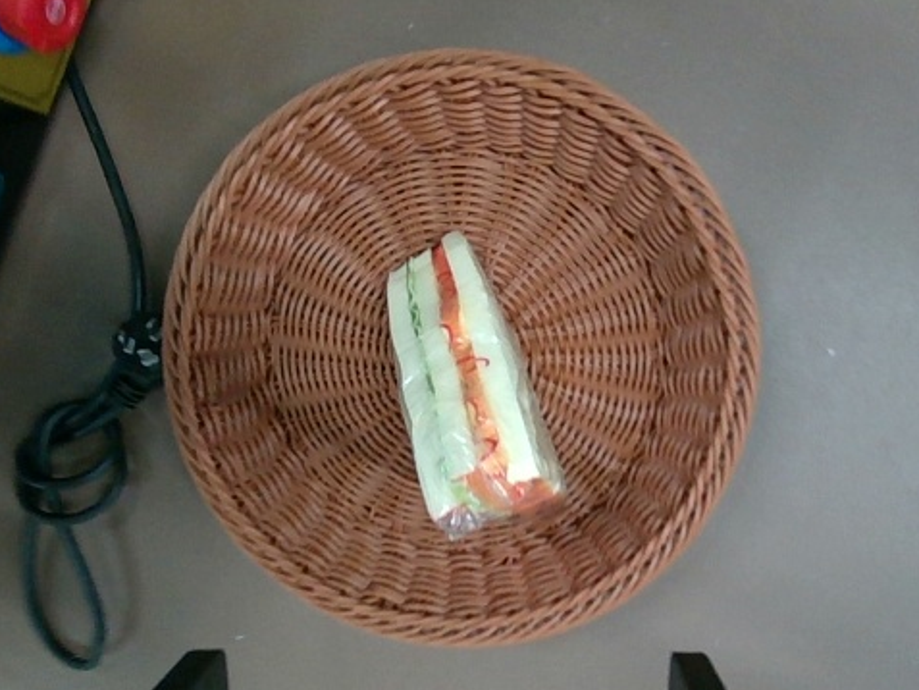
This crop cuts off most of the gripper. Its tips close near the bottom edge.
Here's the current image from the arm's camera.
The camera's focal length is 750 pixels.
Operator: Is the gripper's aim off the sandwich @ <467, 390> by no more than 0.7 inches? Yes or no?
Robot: no
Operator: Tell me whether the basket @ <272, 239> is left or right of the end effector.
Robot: left
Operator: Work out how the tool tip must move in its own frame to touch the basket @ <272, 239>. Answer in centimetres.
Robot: left by 11.0 centimetres / up by 10.8 centimetres / forward by 24.7 centimetres
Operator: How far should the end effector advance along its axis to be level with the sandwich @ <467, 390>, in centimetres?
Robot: approximately 16.8 centimetres
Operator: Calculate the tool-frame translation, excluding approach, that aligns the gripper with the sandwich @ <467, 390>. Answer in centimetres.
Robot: left by 0.5 centimetres / up by 3.9 centimetres
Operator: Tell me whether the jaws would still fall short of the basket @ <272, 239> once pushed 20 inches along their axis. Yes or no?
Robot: no
